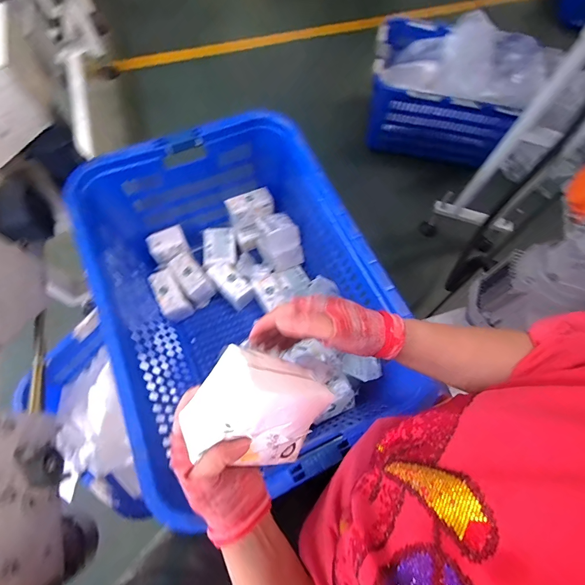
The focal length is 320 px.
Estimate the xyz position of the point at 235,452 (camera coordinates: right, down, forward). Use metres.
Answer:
(-0.048, 0.132, 0.269)

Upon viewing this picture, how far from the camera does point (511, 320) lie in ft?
1.855

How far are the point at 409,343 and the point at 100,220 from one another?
0.681m

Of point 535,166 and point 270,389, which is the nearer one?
point 270,389

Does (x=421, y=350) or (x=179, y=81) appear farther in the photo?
(x=179, y=81)

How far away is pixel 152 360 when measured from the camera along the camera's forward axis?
65.8cm

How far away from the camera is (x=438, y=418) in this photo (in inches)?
11.22

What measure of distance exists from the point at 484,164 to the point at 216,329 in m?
1.674

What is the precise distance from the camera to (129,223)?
810 mm

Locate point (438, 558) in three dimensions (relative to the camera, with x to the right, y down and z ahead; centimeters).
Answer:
(9.0, 16.5, 20.1)

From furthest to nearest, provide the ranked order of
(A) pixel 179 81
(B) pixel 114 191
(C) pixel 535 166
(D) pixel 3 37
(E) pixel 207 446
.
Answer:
(A) pixel 179 81 → (C) pixel 535 166 → (B) pixel 114 191 → (D) pixel 3 37 → (E) pixel 207 446

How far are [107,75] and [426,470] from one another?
2341mm

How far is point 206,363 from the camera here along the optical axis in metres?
0.885

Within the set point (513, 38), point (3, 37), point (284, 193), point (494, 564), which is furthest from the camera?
point (513, 38)

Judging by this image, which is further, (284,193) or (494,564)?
(284,193)

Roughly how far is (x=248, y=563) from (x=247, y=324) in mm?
660

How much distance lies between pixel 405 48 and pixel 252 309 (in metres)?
1.609

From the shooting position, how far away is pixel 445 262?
1.637 metres

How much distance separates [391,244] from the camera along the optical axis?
5.532 feet

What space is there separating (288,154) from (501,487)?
718 millimetres

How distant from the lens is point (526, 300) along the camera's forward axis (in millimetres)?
532

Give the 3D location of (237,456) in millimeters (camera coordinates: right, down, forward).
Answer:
(-46, 136, 270)

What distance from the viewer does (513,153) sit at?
1617 mm
